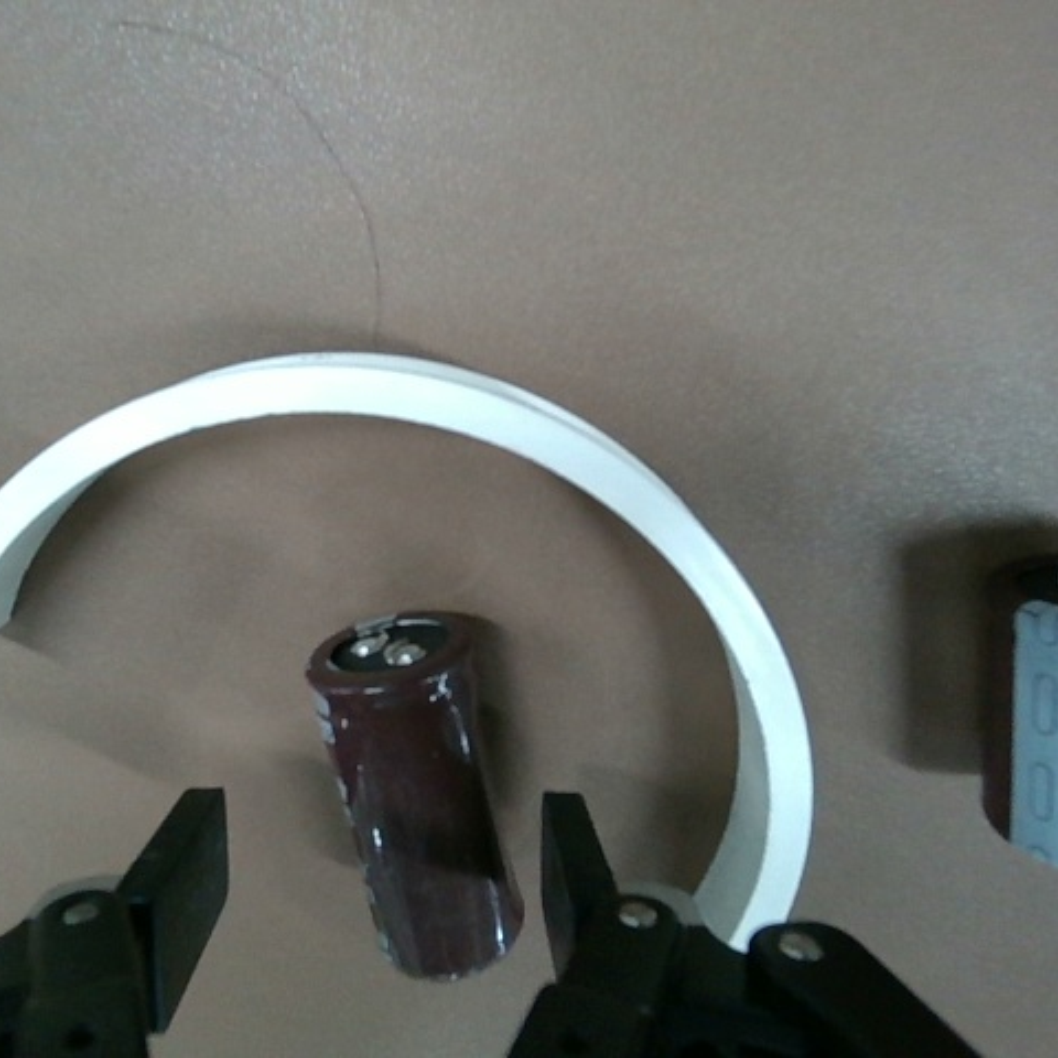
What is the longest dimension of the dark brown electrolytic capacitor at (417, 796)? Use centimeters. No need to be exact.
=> About 7 centimeters, I think.
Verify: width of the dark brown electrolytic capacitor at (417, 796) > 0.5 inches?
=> Yes
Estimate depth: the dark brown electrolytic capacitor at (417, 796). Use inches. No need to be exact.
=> It's 6 inches away.
